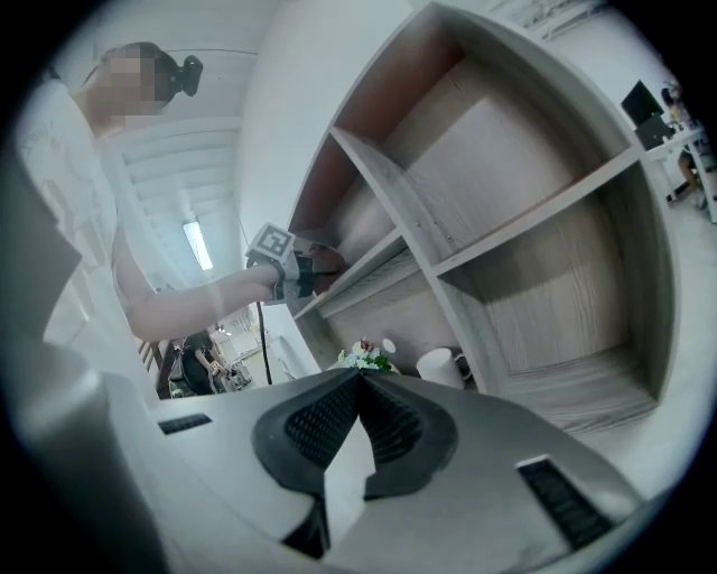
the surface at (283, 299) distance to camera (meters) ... 0.31
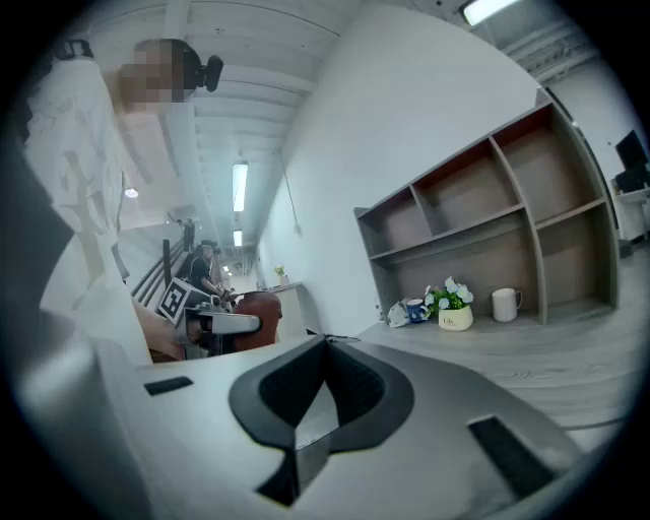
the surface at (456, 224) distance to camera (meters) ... 0.49
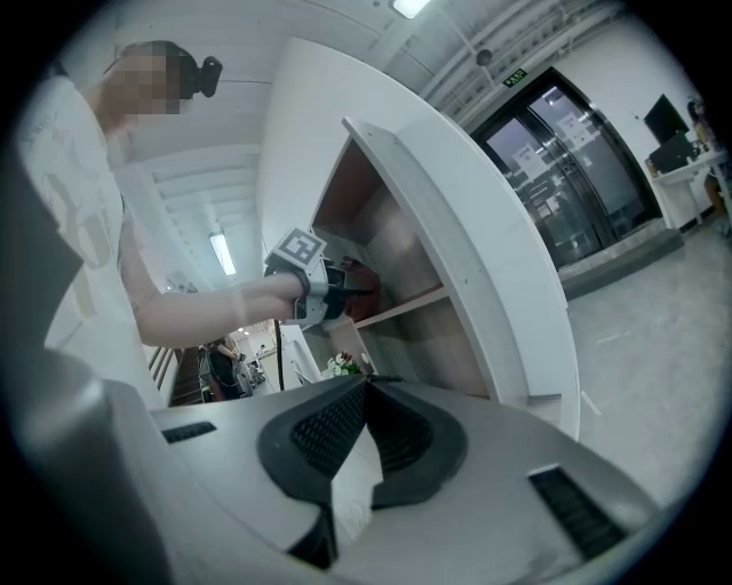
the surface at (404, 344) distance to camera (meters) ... 0.44
